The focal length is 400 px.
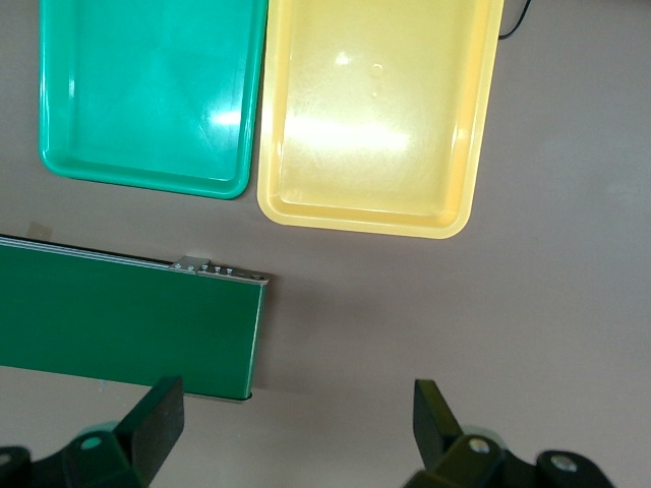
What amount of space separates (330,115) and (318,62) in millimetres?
64

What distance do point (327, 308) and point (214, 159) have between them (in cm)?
24.4

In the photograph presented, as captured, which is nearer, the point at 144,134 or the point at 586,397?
the point at 144,134

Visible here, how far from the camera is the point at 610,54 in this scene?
0.483 meters

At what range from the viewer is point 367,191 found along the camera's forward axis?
508 mm

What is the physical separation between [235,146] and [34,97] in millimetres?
253

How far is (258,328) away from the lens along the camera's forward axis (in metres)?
0.476

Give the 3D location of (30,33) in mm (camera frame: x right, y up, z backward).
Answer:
(-356, 254, -466)

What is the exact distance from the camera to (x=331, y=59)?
1.564 feet

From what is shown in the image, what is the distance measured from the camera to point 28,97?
1.572ft

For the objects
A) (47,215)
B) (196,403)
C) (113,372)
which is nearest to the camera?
(113,372)

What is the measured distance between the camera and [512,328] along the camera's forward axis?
545 millimetres

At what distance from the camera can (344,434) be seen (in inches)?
22.45

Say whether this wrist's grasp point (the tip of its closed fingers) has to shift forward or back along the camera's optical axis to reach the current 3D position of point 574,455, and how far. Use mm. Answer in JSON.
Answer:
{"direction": "back", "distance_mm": 66}

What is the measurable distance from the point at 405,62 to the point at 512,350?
16.25 inches

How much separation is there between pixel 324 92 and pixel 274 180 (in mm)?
125

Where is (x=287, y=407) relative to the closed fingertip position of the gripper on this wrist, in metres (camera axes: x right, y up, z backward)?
(-0.047, -0.171, -0.396)

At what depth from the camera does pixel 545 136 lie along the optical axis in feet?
1.635

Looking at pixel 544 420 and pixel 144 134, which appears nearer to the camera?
pixel 144 134

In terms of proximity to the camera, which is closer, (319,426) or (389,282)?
(389,282)

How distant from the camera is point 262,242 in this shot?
1.695 ft

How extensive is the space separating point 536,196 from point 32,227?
660 millimetres

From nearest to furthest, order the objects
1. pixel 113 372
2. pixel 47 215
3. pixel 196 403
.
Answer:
pixel 113 372
pixel 47 215
pixel 196 403

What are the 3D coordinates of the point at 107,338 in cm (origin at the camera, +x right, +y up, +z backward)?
(-26.2, -11.0, -46.4)

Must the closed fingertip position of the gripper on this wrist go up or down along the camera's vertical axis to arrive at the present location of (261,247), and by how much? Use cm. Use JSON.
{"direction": "up", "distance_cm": 5.7}

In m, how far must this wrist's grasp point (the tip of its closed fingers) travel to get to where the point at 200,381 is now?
0.361

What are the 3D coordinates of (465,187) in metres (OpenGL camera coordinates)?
(0.170, 0.072, -0.486)
